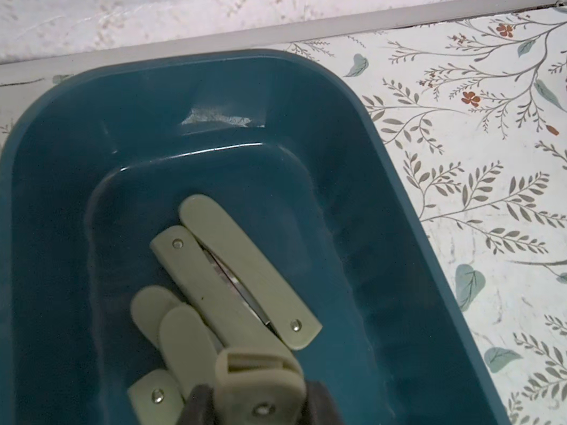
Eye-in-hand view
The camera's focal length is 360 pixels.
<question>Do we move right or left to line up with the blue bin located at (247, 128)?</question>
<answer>The blue bin located at (247, 128)? left.</answer>
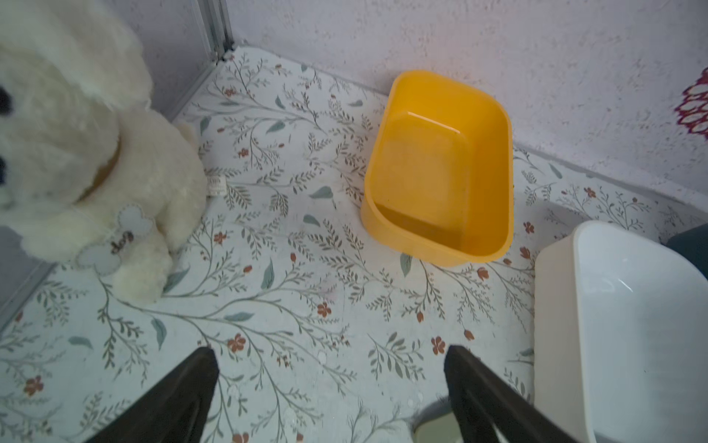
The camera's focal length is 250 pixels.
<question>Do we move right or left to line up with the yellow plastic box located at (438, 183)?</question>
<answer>The yellow plastic box located at (438, 183)? right.</answer>
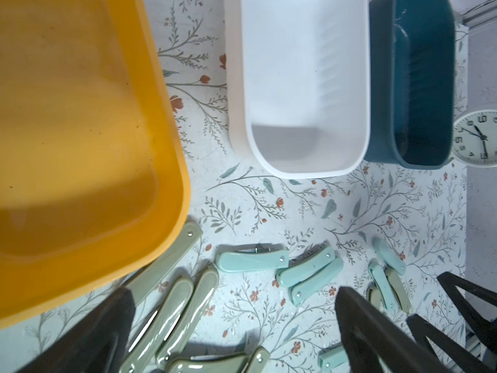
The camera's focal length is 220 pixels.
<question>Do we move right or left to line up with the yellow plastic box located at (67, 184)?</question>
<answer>The yellow plastic box located at (67, 184)? left.</answer>
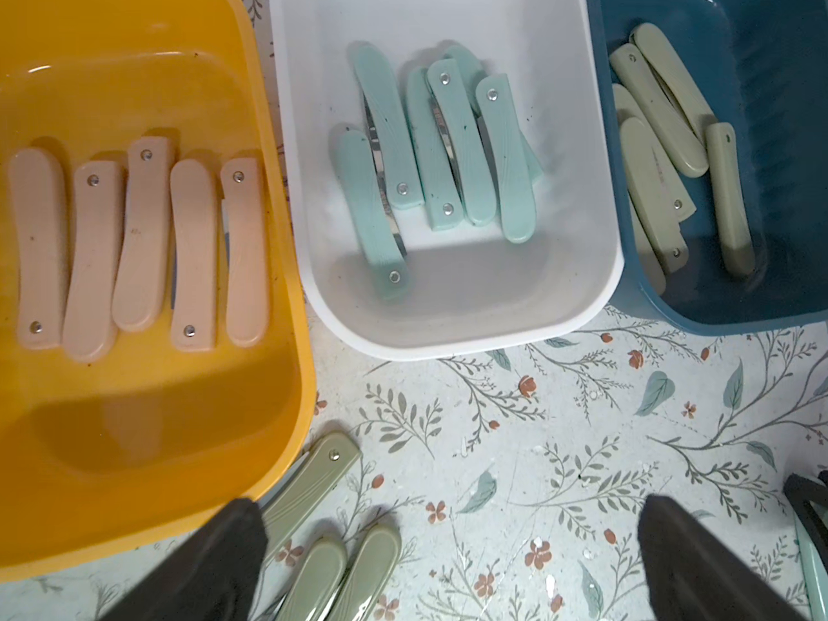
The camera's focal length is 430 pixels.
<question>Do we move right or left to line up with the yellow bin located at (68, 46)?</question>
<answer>The yellow bin located at (68, 46)? left.</answer>
